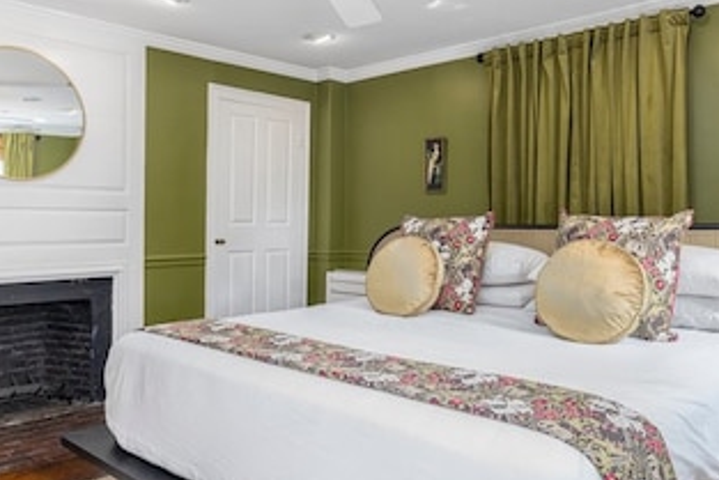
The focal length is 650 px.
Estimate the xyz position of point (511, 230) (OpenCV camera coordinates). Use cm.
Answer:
(94, -6, 401)

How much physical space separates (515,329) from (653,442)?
1.32 m

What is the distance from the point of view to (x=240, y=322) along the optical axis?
2.94 metres

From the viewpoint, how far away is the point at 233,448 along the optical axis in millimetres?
2071

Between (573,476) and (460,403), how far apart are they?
381 mm

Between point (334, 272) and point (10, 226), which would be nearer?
point (10, 226)

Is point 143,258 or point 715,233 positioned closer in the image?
point 715,233

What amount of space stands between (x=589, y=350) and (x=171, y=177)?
310 centimetres

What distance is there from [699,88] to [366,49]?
88.0 inches

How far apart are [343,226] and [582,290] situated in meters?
3.05

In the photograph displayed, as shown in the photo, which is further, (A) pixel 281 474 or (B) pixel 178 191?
(B) pixel 178 191

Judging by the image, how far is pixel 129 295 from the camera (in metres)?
4.28

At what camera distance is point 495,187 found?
4288mm

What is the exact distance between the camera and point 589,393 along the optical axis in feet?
5.86

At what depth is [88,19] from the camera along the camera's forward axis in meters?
3.99

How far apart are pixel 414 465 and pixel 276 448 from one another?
20.3 inches

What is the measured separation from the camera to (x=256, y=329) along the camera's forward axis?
276cm

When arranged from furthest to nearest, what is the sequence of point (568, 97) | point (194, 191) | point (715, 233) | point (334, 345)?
point (194, 191) → point (568, 97) → point (715, 233) → point (334, 345)

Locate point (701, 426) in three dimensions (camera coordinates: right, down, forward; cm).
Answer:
(96, 52, 182)

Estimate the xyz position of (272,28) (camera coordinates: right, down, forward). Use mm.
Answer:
(-563, -1365, 4182)

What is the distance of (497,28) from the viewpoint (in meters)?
4.12

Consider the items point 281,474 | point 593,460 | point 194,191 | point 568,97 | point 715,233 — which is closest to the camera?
point 593,460

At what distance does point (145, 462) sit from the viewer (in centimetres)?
248
